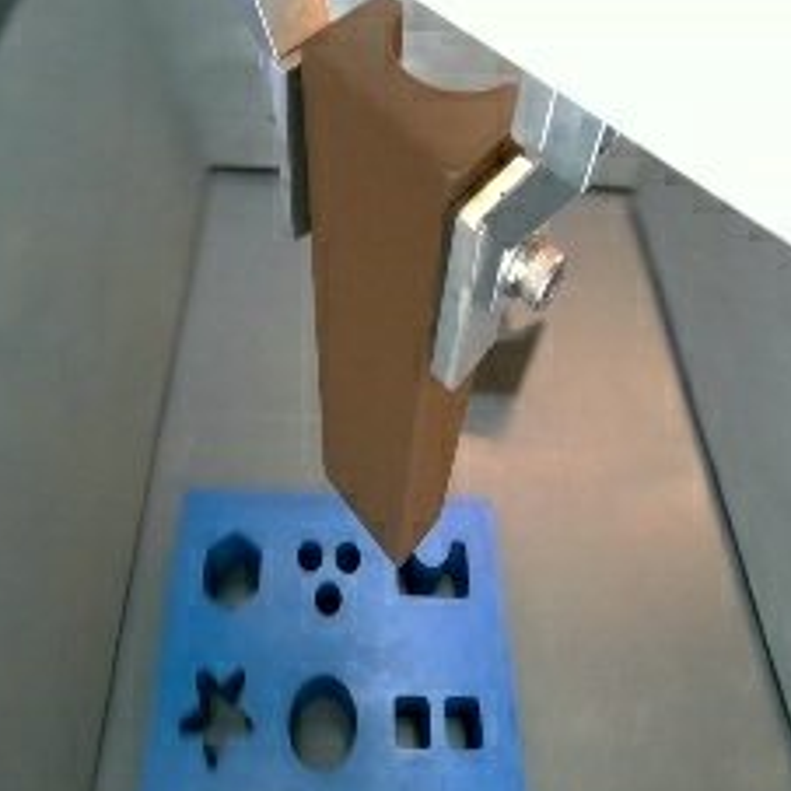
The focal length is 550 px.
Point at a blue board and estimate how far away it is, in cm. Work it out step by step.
Position in the image: (281, 603)
Opposite edges: (162, 659), (509, 659)
Apparent span = 509 - 162 = 347 px
Actual span ≈ 22.6 cm
Distance from the camera = focal length * actual span / apparent span = 550 * 22.6 / 347 = 35.8 cm
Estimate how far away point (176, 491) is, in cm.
45.8
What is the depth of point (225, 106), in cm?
61.9
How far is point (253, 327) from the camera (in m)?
0.538
